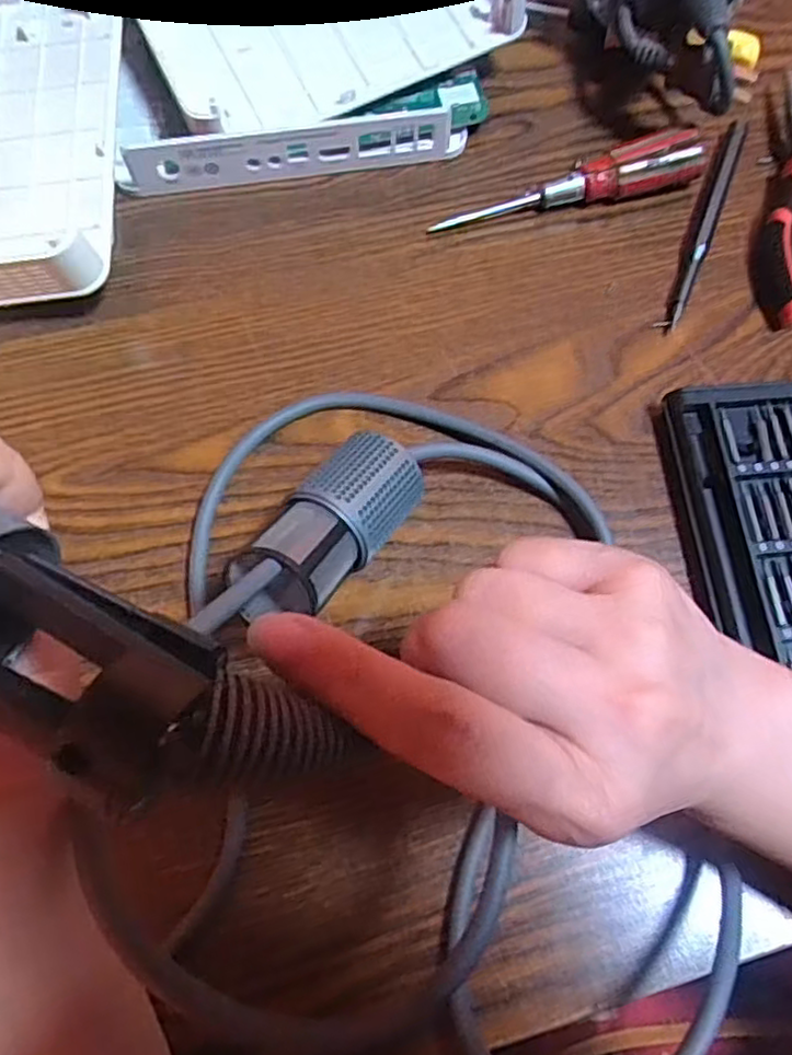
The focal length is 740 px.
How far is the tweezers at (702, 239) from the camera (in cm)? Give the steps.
Opposite edges: (738, 119), (667, 333)
Actual span across the line of sight: about 11.1 cm
Span in the image = sqrt((738 - 667)^2 + (333 - 119)^2) = 225 px
Distance = focal length * actual span / span in the image = 740 * 11.1 / 225 = 36.5 cm
